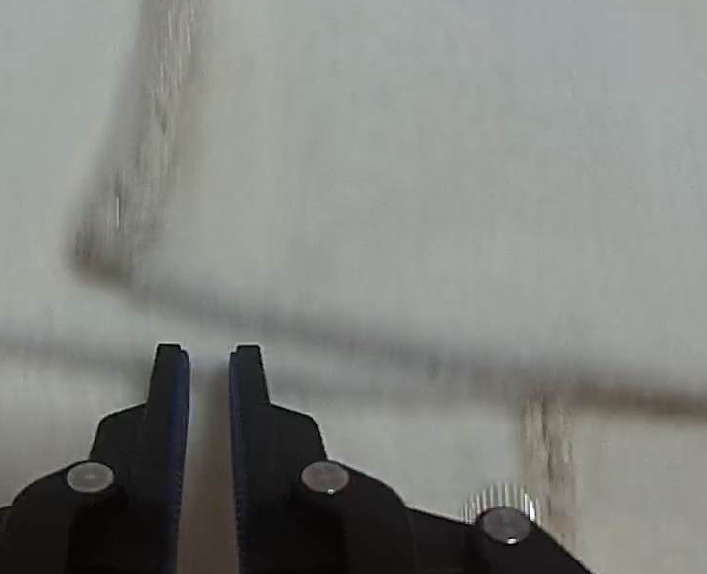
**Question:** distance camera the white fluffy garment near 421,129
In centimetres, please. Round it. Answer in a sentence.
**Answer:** From the lens, the white fluffy garment near 421,129 is about 19 cm away.

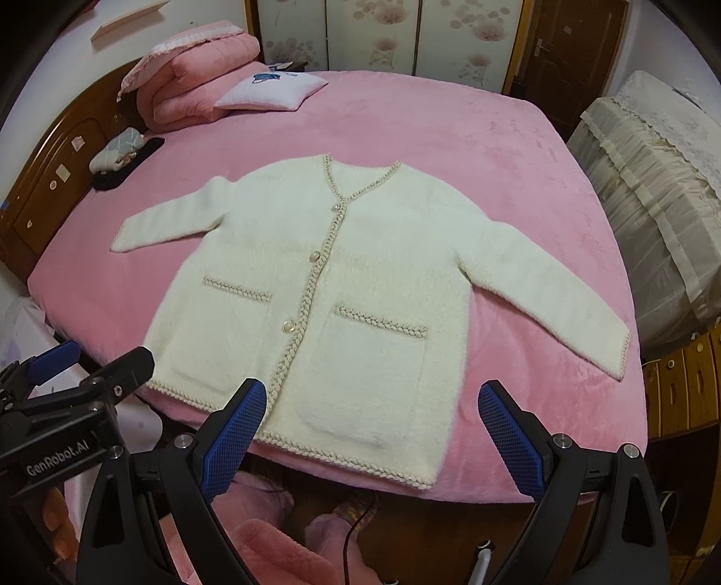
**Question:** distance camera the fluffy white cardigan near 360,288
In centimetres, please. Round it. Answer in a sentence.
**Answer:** From the lens, the fluffy white cardigan near 360,288 is about 54 cm away.

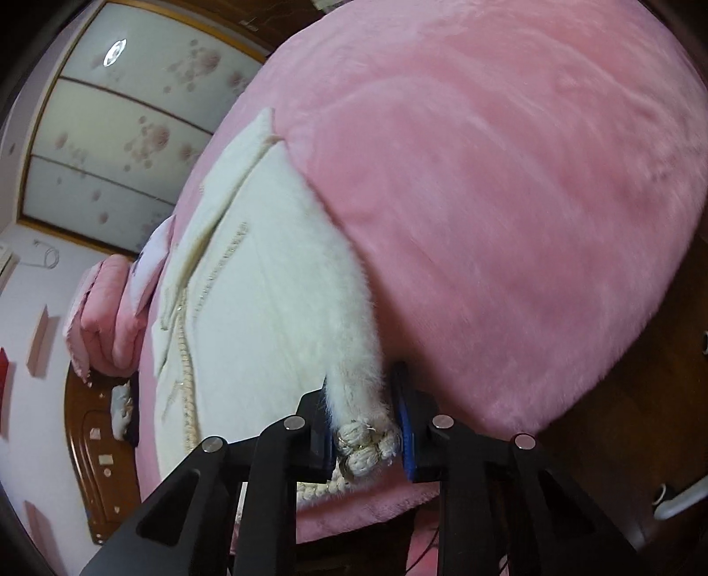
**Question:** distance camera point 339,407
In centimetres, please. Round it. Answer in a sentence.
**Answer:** From the lens, point 339,407 is about 9 cm away.

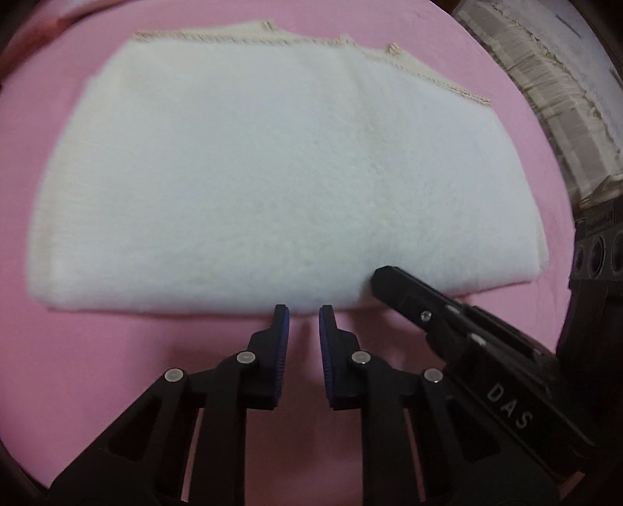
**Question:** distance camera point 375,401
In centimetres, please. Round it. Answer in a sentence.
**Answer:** From the lens, point 375,401 is about 6 cm away.

